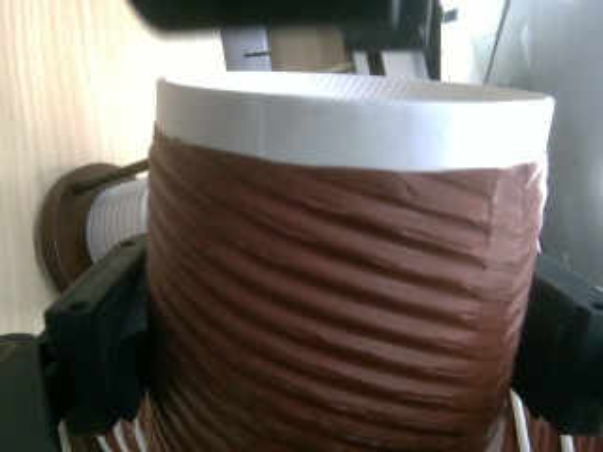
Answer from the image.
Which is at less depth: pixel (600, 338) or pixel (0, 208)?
pixel (600, 338)

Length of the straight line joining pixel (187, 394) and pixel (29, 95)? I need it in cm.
24.9

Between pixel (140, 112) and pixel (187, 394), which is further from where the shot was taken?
pixel (140, 112)

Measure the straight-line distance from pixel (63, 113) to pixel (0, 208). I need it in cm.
8.1

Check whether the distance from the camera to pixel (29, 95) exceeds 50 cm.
nope

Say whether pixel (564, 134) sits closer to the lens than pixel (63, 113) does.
nope

